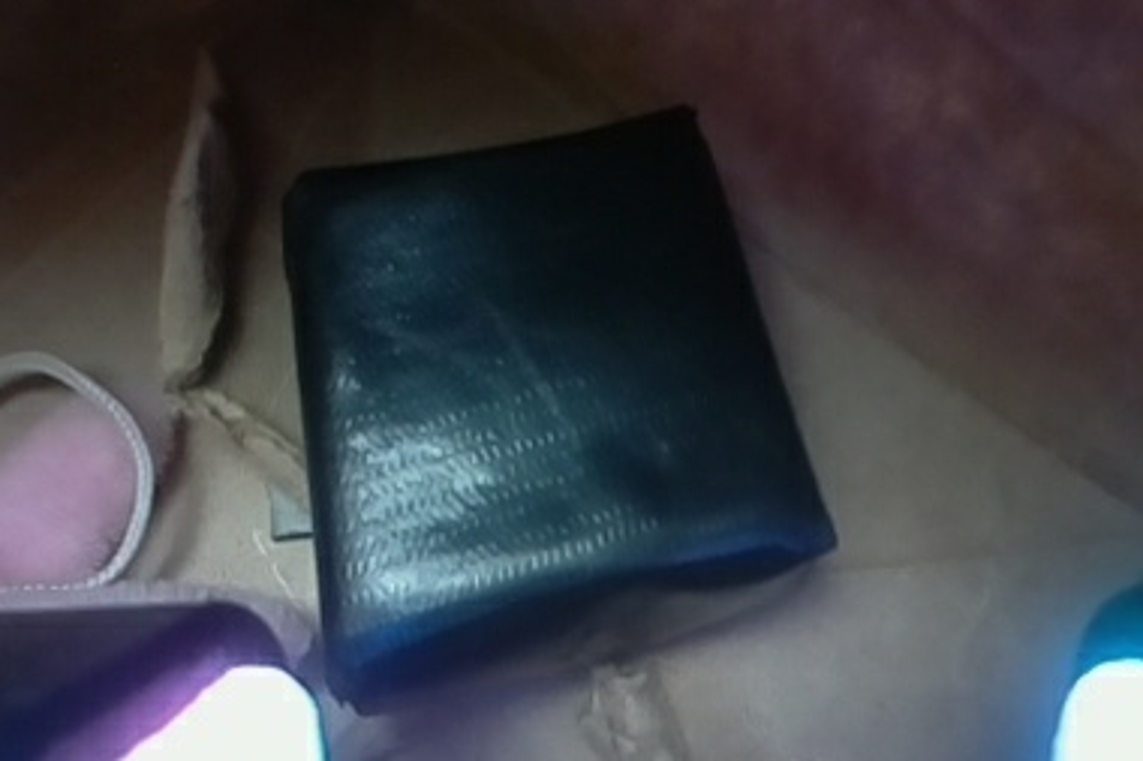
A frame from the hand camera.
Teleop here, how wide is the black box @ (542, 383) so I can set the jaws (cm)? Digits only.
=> 4.3
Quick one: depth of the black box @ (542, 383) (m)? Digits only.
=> 0.088
